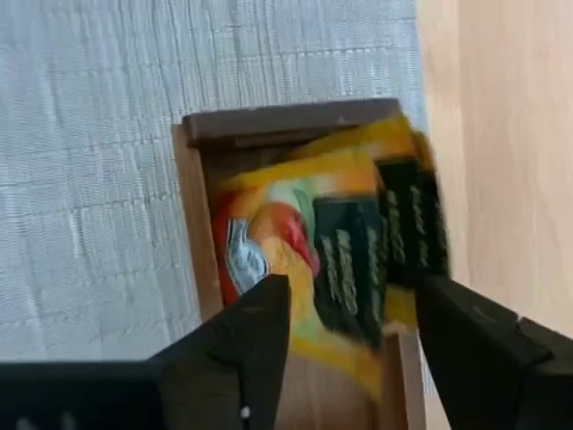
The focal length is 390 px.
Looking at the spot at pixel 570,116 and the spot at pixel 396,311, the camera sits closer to the spot at pixel 396,311.
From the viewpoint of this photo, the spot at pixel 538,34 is 7.8 inches away.
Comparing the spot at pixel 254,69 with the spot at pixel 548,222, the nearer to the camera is the spot at pixel 254,69.
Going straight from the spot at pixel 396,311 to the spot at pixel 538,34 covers 7.3 inches.
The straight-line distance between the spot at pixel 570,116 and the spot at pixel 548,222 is 2.4 inches.
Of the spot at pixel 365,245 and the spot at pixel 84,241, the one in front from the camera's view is the spot at pixel 365,245.
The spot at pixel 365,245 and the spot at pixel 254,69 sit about 4.1 inches from each other.
